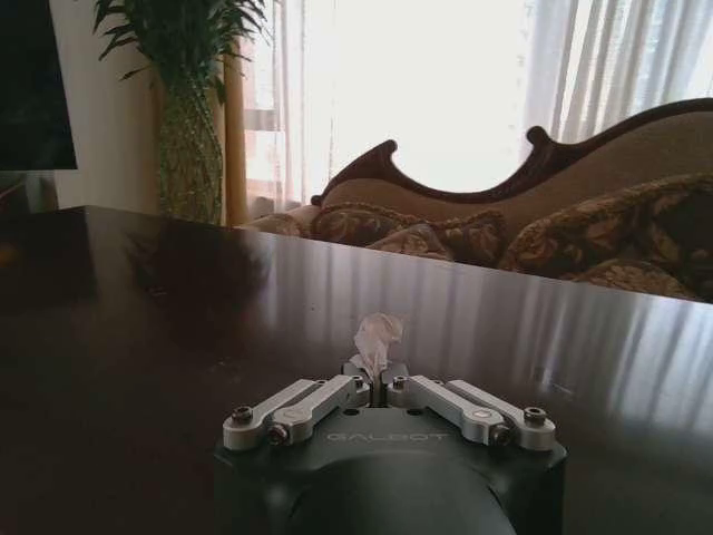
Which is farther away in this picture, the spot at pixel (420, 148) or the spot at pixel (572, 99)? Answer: The spot at pixel (420, 148)
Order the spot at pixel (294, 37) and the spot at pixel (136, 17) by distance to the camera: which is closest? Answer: The spot at pixel (136, 17)
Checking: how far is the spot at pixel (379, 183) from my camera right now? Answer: 1.78 m
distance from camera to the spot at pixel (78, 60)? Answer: 2.24 m
